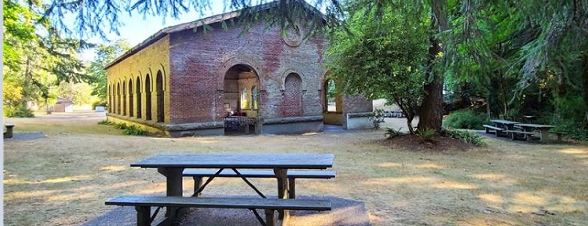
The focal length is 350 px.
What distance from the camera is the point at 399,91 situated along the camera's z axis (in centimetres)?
1054

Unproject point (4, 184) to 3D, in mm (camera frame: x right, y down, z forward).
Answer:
(-4890, 1210, 5852)

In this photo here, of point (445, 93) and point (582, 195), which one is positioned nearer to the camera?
point (582, 195)

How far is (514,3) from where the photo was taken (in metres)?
5.17

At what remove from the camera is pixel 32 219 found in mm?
4105

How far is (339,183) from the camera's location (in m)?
6.00

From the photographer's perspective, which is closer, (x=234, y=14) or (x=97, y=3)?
(x=97, y=3)

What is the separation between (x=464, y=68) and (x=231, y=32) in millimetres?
12397

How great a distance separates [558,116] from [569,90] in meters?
1.17

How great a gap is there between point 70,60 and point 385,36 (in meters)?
23.8

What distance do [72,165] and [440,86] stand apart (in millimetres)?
10335

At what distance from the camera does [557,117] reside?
14945mm

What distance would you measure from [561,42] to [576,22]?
0.31 meters

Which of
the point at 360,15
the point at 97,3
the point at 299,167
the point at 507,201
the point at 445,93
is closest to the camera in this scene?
the point at 299,167

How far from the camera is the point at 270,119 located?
16.9 meters

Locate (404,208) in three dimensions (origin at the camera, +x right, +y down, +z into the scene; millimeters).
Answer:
(1452, 1255, 4570)

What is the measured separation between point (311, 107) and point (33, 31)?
12399mm

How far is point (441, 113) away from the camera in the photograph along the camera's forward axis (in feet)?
36.6

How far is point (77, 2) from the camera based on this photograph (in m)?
4.08

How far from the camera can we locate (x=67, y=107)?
5462 centimetres

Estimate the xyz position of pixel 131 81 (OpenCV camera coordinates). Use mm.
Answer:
(-9909, -1943, 21125)

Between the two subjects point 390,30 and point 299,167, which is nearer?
point 299,167

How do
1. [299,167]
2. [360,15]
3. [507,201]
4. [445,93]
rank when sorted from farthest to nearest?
[445,93] > [360,15] > [507,201] > [299,167]
